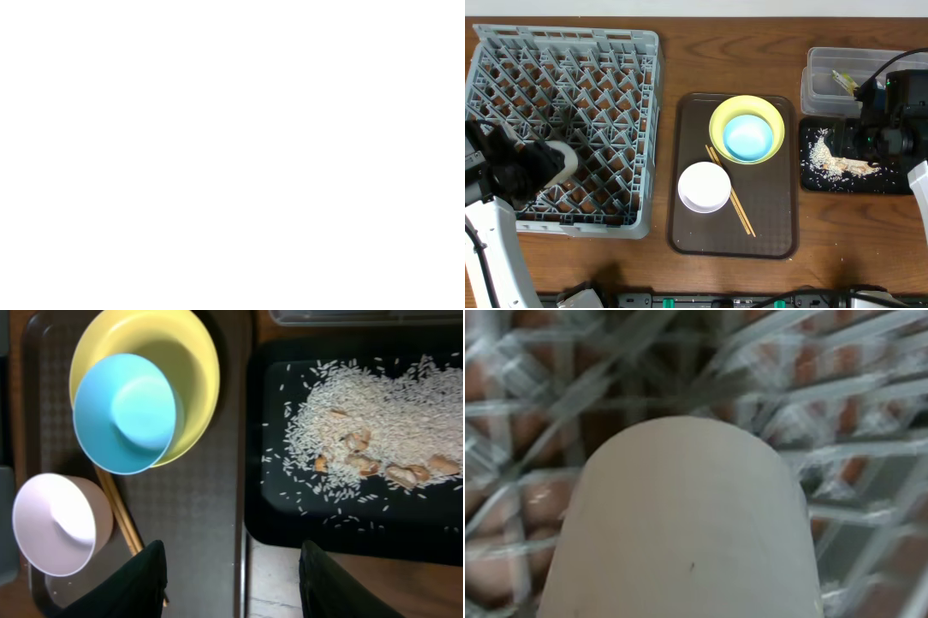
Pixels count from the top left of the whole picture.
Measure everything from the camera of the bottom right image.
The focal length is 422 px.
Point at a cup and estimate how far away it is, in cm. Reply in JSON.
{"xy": [688, 582], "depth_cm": 7.6}
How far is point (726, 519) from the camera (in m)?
0.086
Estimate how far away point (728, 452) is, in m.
0.099
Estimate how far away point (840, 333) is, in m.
0.317
